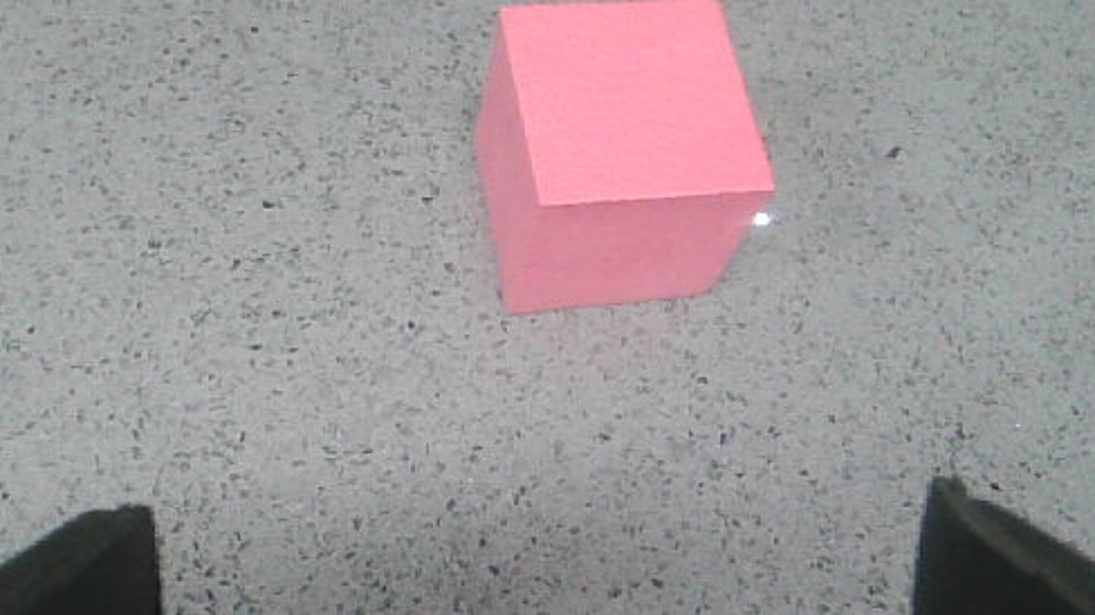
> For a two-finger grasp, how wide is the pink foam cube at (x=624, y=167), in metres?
Around 0.079 metres, I'd say.
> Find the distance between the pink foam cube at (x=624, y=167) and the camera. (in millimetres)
The pink foam cube at (x=624, y=167) sits about 262 millimetres away.
